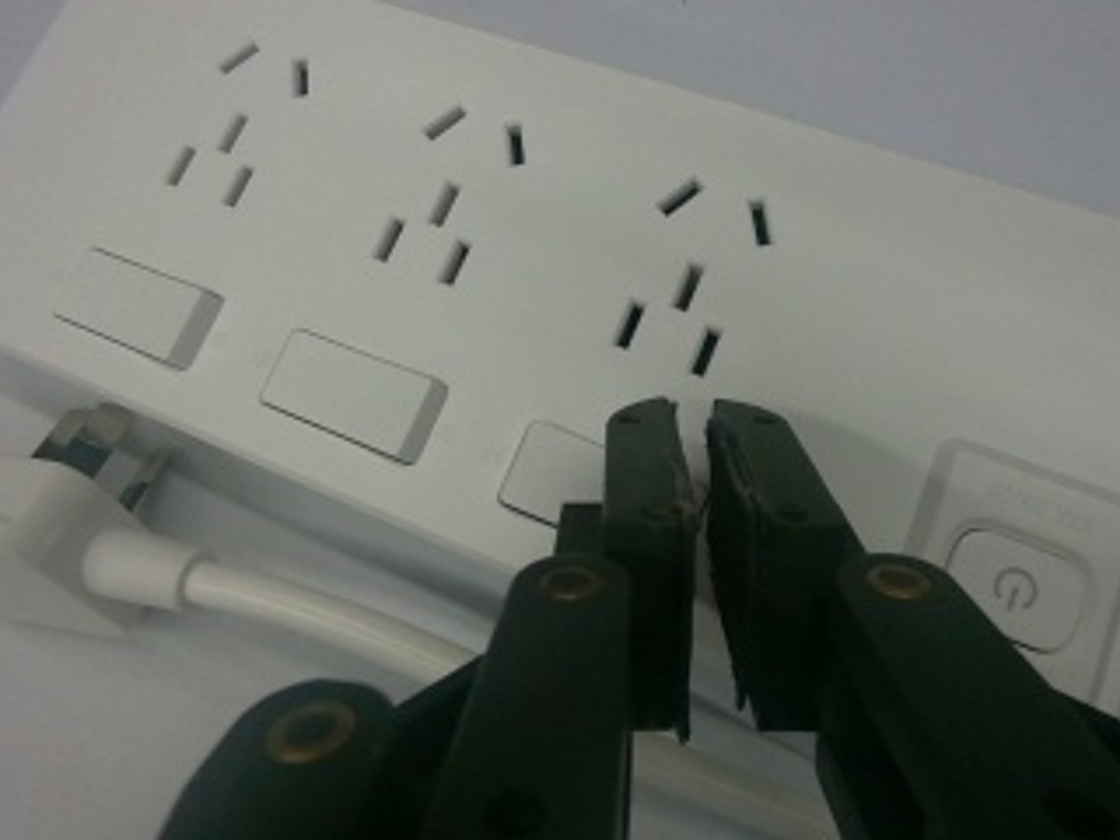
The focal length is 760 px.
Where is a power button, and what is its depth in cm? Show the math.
Position in the image: (1020, 582)
Opposite edges: (950, 564), (1080, 616)
Apparent size = sqrt((1080 - 950)**2 + (616 - 564)**2) = 140 px
Actual size ~ 1.8 cm
Distance = focal length * actual size / apparent size = 760 * 1.8 / 140 = 9.8 cm
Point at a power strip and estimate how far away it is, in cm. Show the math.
Position in the image: (365, 236)
Opposite edges: (487, 566), (628, 79)
Apparent size = sqrt((628 - 487)**2 + (566 - 79)**2) = 507 px
Actual size ~ 8.4 cm
Distance = focal length * actual size / apparent size = 760 * 8.4 / 507 = 12.6 cm
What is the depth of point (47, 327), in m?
0.13
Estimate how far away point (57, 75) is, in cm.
14.4
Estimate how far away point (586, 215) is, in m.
0.12
